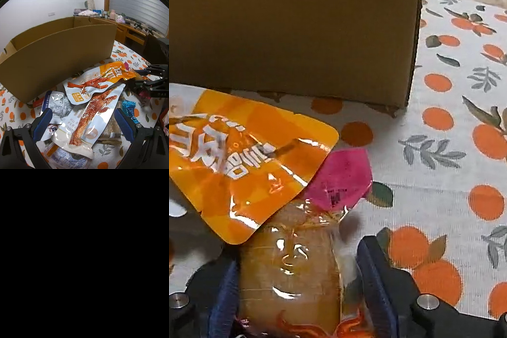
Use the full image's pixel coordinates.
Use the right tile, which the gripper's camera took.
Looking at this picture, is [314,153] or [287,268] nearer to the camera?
[287,268]

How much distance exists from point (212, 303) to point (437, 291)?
0.297 feet

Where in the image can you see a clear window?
[290, 282]

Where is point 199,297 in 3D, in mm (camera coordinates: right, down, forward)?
(-38, 36, 73)

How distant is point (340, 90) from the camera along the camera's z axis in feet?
0.602

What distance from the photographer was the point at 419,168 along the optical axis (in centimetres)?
15.7

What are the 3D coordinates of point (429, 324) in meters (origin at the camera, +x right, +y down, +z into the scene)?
(0.025, 0.039, 0.069)

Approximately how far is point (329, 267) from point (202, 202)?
54 millimetres

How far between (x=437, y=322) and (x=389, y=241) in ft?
0.213

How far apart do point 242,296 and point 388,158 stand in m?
0.105

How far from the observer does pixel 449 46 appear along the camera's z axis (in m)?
0.234

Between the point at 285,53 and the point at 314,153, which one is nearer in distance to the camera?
the point at 314,153

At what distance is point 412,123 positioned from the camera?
0.581 feet

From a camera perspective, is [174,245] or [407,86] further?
[407,86]

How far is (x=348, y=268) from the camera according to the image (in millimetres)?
123

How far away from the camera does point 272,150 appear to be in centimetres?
11.9

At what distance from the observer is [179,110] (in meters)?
0.145

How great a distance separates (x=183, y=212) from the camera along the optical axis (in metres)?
0.116

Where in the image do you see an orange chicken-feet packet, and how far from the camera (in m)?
(241, 164), 0.115 m
